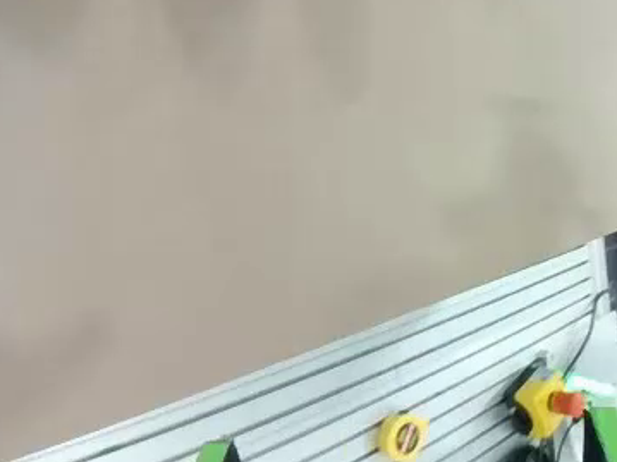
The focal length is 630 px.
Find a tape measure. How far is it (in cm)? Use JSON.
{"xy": [404, 433], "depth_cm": 73.0}
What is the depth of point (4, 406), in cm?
31.9
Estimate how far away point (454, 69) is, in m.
0.599
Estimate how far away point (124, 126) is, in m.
0.373
